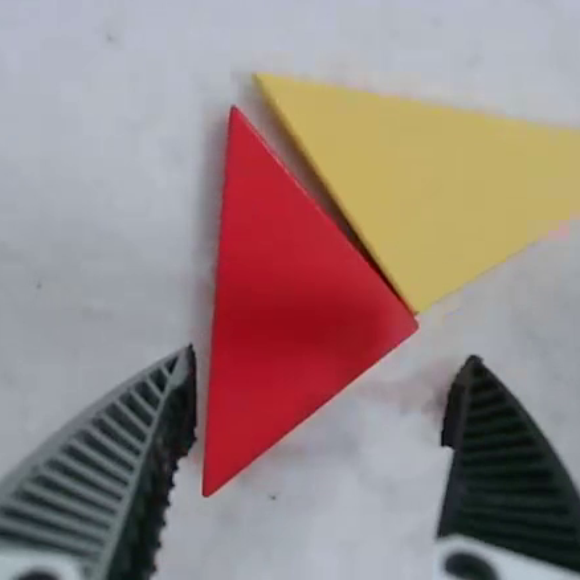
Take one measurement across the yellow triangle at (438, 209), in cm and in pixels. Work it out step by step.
Physical size: about 4.5 cm
Opposite edges: (419, 311), (457, 108)
Size in the image = sqrt((457 - 419)^2 + (311 - 108)^2) = 207 px
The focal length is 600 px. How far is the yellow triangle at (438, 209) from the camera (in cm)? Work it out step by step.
Depth = focal length * physical size / size in the image = 600 * 4.5 / 207 = 13.0 cm
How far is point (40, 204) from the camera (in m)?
0.15
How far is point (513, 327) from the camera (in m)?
0.15
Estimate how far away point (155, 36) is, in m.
0.14
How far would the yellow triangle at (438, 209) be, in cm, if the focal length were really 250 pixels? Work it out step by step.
Depth = focal length * physical size / size in the image = 250 * 4.5 / 207 = 5.4 cm
